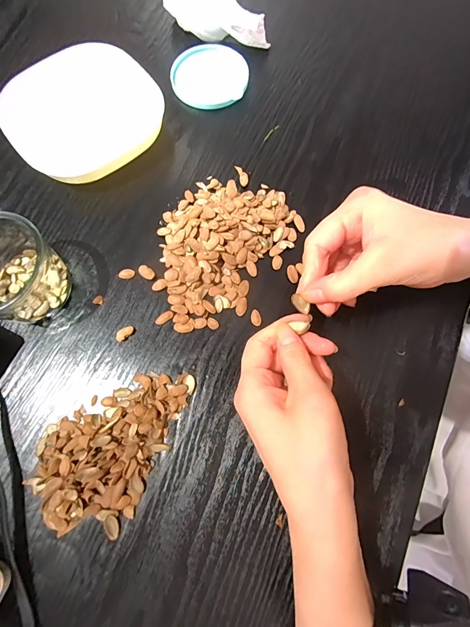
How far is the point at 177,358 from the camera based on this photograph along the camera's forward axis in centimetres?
27.1

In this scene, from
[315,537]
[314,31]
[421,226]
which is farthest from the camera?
[314,31]

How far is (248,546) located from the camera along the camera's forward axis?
0.779 ft

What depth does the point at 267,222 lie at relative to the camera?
11.42 inches

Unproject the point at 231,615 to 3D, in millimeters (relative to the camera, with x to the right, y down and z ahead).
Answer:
(-2, 205, 229)

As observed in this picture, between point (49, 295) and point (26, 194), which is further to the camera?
point (26, 194)

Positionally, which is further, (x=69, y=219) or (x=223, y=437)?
(x=69, y=219)

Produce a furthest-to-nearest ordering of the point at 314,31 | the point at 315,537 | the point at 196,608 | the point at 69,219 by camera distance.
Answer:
the point at 314,31 → the point at 69,219 → the point at 196,608 → the point at 315,537

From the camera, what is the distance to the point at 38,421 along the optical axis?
0.846 feet

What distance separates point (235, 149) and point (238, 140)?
0.013m

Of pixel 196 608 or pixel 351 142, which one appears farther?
pixel 351 142

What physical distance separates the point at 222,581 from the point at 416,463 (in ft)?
0.538

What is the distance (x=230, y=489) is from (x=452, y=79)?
45.6 centimetres

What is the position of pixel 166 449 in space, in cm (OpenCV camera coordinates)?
(-5.2, 10.4, 25.3)

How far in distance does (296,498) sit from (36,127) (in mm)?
367

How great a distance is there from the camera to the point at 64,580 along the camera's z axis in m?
0.231

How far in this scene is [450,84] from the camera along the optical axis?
33.8cm

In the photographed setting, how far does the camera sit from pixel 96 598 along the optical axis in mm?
229

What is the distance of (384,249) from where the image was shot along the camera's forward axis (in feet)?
0.664

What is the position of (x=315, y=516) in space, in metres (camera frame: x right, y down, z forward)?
(0.042, 0.106, 0.175)

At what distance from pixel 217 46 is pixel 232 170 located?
0.518 ft

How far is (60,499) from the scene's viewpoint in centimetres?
23.6

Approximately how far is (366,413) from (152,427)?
0.166m
